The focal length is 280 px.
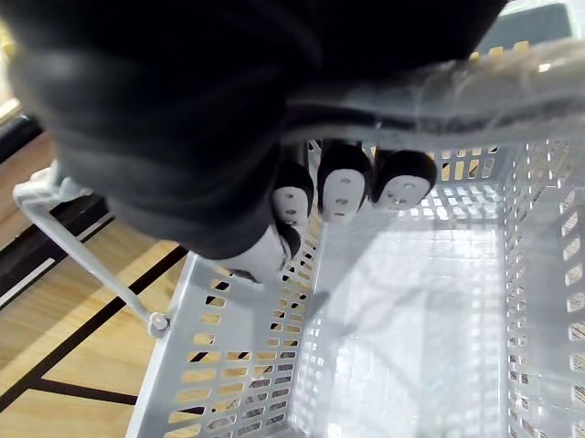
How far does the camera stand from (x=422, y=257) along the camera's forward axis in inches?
12.07

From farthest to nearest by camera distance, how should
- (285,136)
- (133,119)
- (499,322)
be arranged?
1. (499,322)
2. (285,136)
3. (133,119)

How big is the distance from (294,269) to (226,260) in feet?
0.781

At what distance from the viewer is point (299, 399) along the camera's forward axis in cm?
31.2

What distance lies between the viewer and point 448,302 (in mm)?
284

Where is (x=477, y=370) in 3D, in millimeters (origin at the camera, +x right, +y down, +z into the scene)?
(179, 132, 254)

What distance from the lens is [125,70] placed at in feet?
0.131

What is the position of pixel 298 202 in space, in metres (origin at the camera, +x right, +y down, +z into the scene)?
(0.004, -0.009, 0.092)

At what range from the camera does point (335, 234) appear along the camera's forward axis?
13.97 inches

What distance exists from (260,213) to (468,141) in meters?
0.052

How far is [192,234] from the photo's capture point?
0.229ft

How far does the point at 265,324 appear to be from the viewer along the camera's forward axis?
0.279 metres

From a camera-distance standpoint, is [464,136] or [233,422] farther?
[233,422]

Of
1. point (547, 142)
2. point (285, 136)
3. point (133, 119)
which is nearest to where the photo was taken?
point (133, 119)

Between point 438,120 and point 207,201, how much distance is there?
0.054m

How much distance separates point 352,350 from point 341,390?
0.138 ft

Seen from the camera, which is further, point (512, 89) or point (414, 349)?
point (414, 349)

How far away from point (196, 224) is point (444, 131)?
62 millimetres

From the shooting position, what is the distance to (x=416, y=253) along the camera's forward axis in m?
0.310

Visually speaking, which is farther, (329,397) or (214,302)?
(329,397)

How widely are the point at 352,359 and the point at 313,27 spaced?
12.57 inches

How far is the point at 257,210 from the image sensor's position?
7.1 cm

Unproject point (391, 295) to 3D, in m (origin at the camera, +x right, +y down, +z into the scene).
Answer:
(0.119, 0.074, 0.308)
